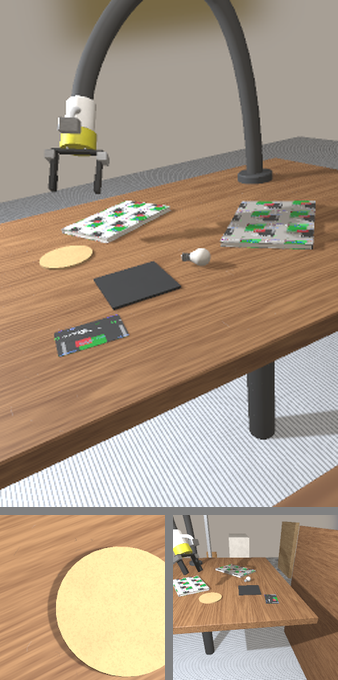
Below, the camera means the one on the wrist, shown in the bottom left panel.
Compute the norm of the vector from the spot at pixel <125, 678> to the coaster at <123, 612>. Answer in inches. 1.7 in.
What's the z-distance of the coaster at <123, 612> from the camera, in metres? 0.211 m.
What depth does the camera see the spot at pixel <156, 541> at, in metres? 0.236 m.
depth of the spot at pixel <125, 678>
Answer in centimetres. 19.9 cm.
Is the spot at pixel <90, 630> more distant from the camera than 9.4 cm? Yes.
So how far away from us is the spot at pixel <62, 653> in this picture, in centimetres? 20.5 cm.
